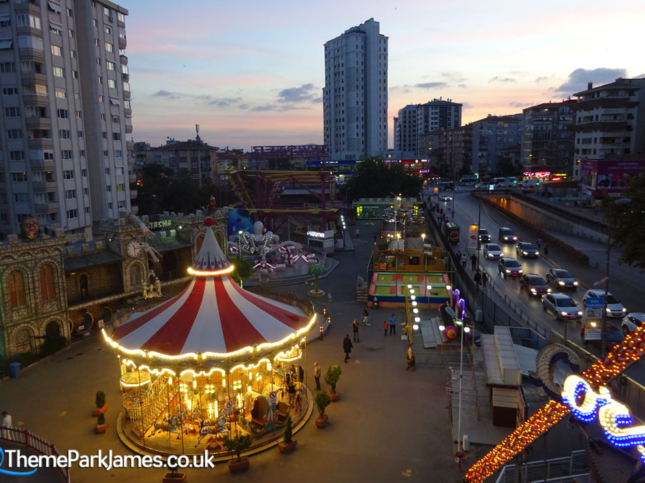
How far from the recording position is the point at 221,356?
13.8 meters

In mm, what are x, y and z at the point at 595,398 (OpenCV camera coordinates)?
(3834, 2204, 6879)

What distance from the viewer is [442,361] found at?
19.2m

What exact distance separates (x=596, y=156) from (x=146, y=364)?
217ft

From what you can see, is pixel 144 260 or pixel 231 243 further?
pixel 231 243

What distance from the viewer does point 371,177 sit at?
243 feet

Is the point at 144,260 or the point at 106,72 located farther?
the point at 106,72

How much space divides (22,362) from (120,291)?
6229mm

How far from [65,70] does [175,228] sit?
60.1ft

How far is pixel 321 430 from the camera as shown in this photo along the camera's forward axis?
14.7m

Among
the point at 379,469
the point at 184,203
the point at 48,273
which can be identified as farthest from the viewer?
the point at 184,203

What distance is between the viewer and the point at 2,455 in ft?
36.9

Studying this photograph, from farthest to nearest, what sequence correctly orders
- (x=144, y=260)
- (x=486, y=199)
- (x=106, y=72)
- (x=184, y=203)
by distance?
(x=486, y=199)
(x=184, y=203)
(x=106, y=72)
(x=144, y=260)

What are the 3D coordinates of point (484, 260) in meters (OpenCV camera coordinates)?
(12.25, 1.47, 37.03)

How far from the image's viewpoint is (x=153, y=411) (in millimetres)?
14848

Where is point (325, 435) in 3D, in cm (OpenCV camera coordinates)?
(10, 572, 1438)

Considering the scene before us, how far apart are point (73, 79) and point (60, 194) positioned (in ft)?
30.3

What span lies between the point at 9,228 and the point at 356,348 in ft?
101

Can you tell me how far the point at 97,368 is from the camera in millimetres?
19543

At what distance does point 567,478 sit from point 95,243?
2265cm

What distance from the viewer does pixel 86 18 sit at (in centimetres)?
3949

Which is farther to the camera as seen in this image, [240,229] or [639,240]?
[240,229]

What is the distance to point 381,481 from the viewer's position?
480 inches
